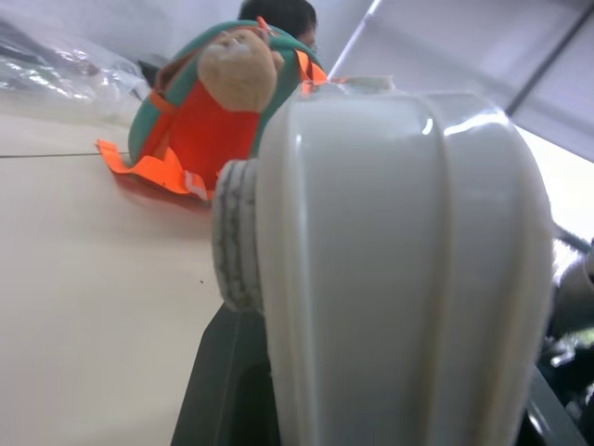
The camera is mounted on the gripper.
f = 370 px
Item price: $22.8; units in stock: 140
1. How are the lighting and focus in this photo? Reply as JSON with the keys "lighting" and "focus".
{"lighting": "bright, with an overexposed area at the right", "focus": "soft and somewhat blurry"}
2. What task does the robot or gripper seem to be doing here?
Possibly handling a white plastic container
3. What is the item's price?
$22.8
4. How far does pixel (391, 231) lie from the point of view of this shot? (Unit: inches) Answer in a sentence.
The depth at pixel (391, 231) is 2.1 inches.
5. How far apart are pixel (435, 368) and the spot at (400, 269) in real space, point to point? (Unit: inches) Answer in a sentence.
Measured in 3D, the distance from pixel (435, 368) to the spot at (400, 269) is 0.7 inches.
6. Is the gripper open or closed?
It can't be told from this photo, because the gripper's fingers aren't clearly visible.
